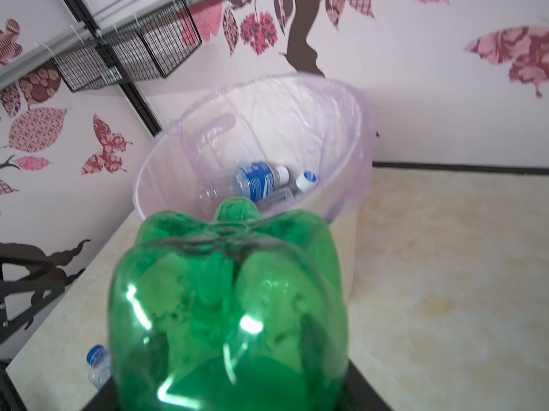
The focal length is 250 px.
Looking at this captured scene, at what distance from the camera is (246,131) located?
40.2cm

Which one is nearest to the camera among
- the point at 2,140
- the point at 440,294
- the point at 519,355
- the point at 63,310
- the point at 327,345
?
the point at 327,345

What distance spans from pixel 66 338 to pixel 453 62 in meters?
0.934

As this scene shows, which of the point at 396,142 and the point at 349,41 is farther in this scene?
the point at 396,142

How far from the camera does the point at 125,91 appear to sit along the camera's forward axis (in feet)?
2.336

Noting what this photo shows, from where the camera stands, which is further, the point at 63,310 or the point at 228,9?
the point at 63,310

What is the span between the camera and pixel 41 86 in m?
0.519

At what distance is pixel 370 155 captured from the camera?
233mm

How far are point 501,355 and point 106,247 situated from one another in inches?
32.47

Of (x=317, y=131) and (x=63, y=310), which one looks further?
(x=63, y=310)

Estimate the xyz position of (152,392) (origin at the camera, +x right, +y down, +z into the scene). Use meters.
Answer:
(-0.028, 0.039, 0.054)

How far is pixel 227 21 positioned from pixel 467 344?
25.90 inches

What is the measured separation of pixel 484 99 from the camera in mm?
489

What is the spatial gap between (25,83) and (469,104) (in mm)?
963

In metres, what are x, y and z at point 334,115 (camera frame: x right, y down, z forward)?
(0.071, -0.106, 0.315)

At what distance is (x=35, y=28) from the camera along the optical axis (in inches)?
19.22

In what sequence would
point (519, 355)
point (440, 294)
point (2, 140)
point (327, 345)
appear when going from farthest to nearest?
point (2, 140), point (440, 294), point (519, 355), point (327, 345)

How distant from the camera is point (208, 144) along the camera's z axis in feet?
1.277

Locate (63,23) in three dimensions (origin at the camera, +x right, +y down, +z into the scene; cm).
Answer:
(-55.7, -45.0, 53.7)

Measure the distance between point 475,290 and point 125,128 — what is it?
0.917 m

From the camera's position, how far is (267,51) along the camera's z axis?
53.2cm

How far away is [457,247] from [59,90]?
0.937m

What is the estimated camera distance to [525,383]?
346 mm
